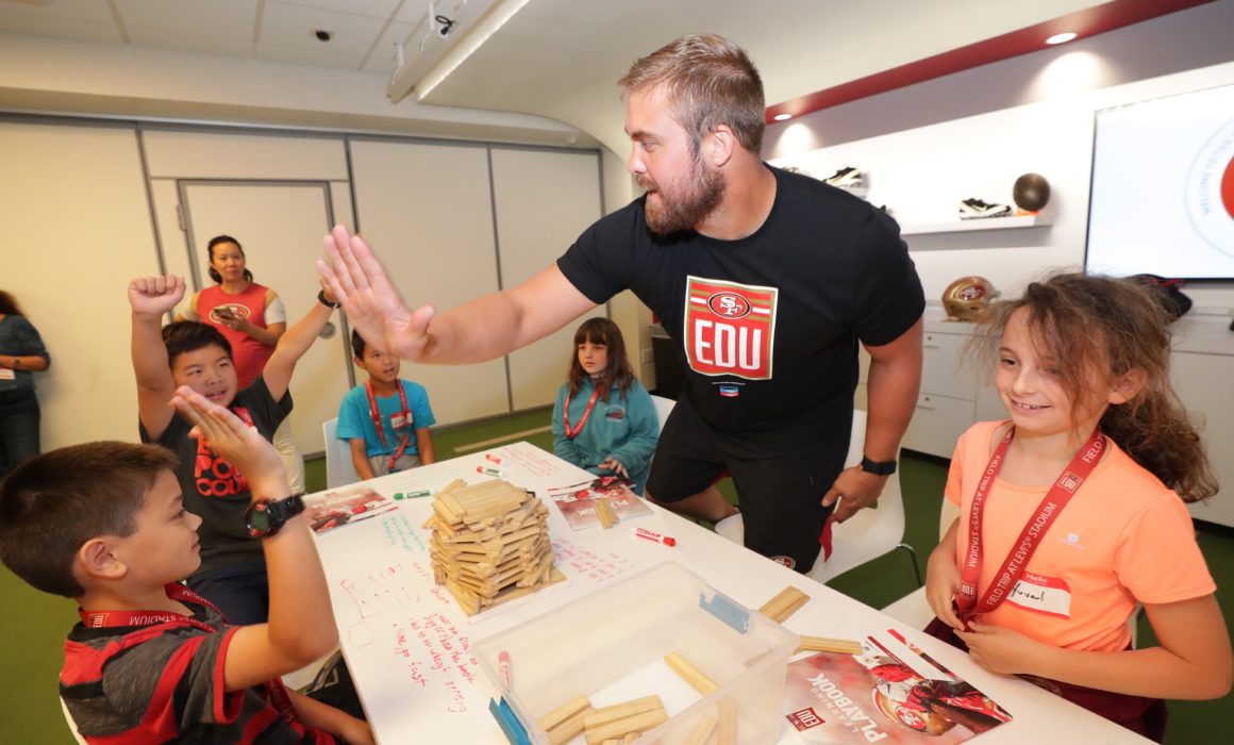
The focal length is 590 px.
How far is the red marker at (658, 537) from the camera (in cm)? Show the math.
Edges: (634, 531), (677, 543)
Actual size across the view ≈ 11.2 cm
Size in pixels = √((677 − 634)² + (543 − 531)²) = 45 px
Depth = focal length × actual size / size in pixels = 590 × 11.2 / 45 = 146.8 cm
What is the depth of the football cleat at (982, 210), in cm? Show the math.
Edges: (958, 209), (1011, 207)
Actual size across the view ≈ 34.4 cm
Size in pixels = √((1011 − 958)² + (209 − 207)²) = 53 px
Depth = focal length × actual size / size in pixels = 590 × 34.4 / 53 = 382.9 cm
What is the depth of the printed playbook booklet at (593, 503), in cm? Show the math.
Edges: (548, 490), (650, 513)
Actual size across the view ≈ 30.7 cm
Size in pixels = √((650 − 548)² + (513 − 490)²) = 105 px
Depth = focal length × actual size / size in pixels = 590 × 30.7 / 105 = 172.5 cm
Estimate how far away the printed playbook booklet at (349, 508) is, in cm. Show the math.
Edges: (309, 525), (393, 501)
Actual size across the view ≈ 26.6 cm
Size in pixels = √((393 − 309)² + (525 − 501)²) = 87 px
Depth = focal length × actual size / size in pixels = 590 × 26.6 / 87 = 180.4 cm
